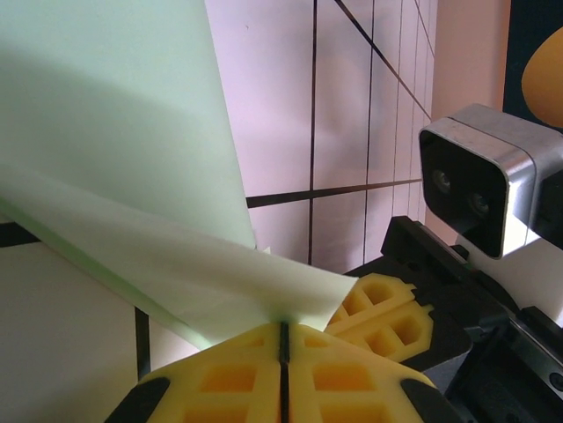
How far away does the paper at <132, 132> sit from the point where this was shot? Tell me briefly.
7.8 cm from the camera.
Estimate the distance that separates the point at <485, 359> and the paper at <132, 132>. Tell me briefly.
Just about 14.9 cm.
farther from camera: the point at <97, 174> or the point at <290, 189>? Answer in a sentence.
The point at <290, 189> is further.
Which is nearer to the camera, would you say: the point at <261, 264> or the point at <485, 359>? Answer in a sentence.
The nearer one is the point at <261, 264>.
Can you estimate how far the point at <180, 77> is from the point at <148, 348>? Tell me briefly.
roughly 7.0 cm
